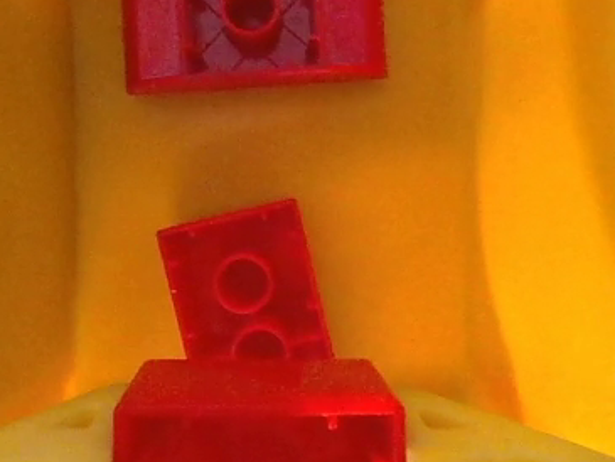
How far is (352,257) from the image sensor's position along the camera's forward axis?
168mm

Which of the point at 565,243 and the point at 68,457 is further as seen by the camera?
the point at 565,243

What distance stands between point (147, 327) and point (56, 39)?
0.243 feet

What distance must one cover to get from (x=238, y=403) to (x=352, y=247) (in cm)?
9.5

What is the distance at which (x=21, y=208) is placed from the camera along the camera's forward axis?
13.0 cm

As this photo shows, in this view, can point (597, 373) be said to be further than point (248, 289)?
No

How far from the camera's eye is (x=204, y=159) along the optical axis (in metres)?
0.16

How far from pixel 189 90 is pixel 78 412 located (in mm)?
91

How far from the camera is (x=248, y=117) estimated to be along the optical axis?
164 millimetres

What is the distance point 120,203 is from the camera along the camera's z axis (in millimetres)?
164

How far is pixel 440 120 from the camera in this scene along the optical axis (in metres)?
0.17

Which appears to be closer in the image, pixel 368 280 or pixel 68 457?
pixel 68 457

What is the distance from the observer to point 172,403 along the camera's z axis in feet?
0.25

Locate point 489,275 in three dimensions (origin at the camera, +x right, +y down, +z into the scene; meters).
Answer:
(0.040, 0.010, 0.153)

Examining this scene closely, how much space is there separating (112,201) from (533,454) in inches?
4.68

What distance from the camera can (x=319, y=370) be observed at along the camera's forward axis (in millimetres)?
90

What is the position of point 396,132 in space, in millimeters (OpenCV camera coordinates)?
(22, -25, 166)

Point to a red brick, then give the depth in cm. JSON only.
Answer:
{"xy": [258, 459], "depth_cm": 7.7}
